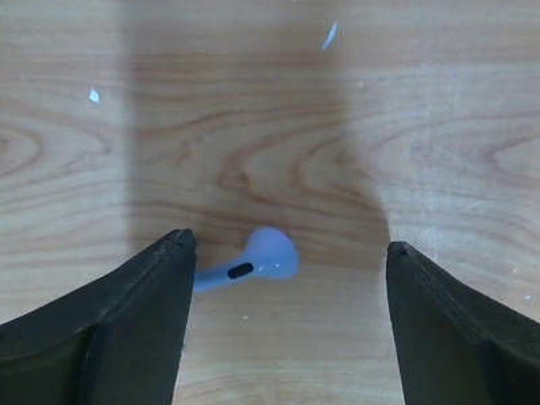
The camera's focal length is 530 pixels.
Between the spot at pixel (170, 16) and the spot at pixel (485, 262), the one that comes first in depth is the spot at pixel (170, 16).
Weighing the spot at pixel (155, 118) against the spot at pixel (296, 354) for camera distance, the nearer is the spot at pixel (155, 118).
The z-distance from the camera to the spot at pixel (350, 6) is 13.3 cm.
